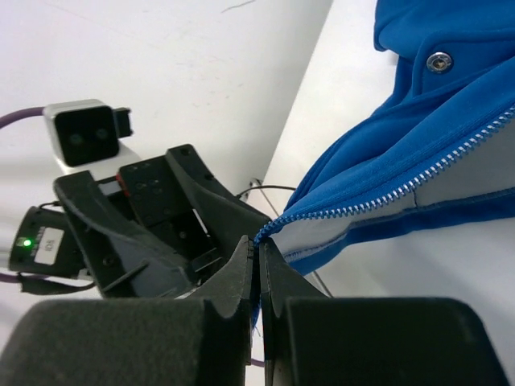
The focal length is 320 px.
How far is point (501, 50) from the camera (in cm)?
21.5
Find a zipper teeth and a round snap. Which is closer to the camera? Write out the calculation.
Zipper teeth: pixel (437, 165), depth ≈ 12.8 cm
Round snap: pixel (438, 63), depth ≈ 23.3 cm
Comparison: 12.8 < 23.3
Closer: zipper teeth
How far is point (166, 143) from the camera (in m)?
0.72
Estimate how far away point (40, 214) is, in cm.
24.8
